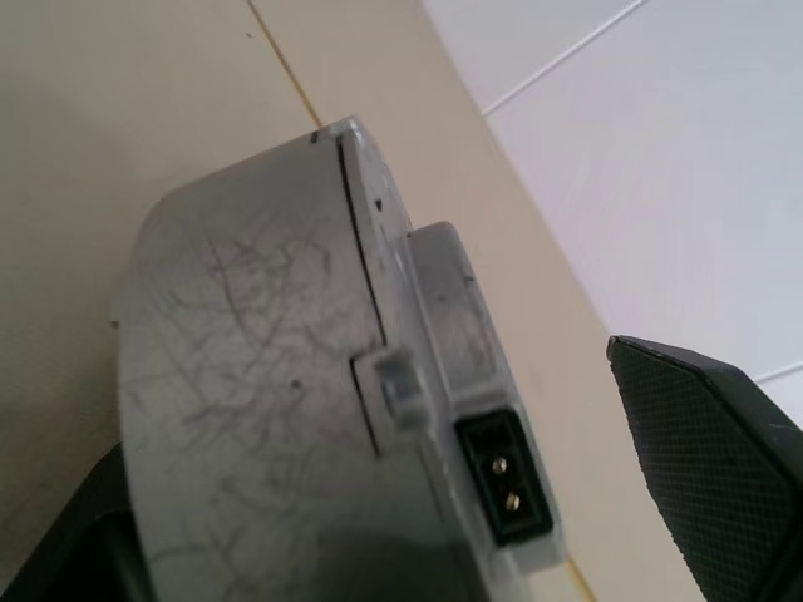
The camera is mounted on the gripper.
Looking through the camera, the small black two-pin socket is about 62 millimetres away.
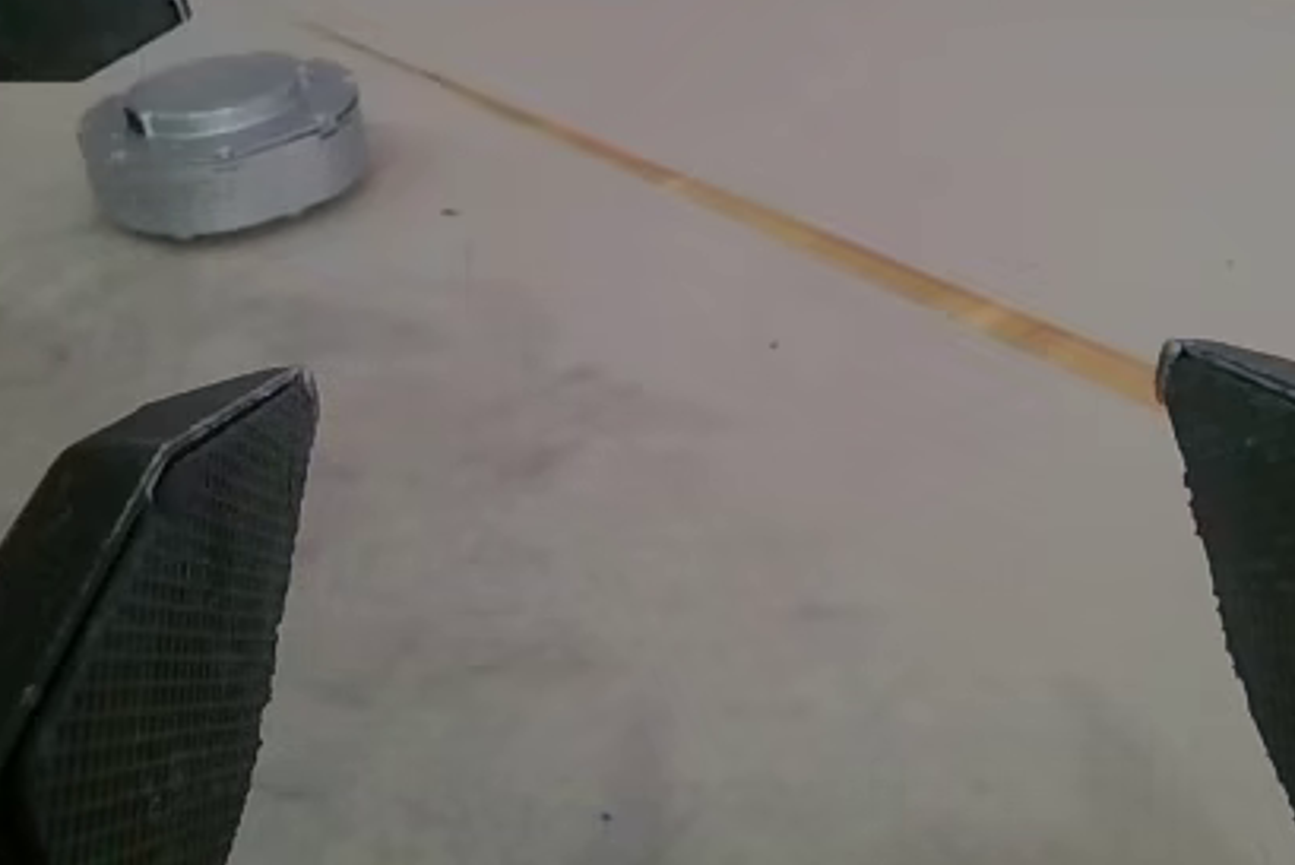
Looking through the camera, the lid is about 375 millimetres away.
